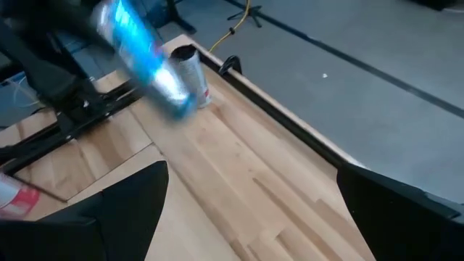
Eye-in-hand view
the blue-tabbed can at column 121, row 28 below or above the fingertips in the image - above
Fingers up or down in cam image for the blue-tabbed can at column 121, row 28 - up
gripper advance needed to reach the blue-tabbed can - 14.2 centimetres
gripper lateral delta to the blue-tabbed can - left by 11.9 centimetres
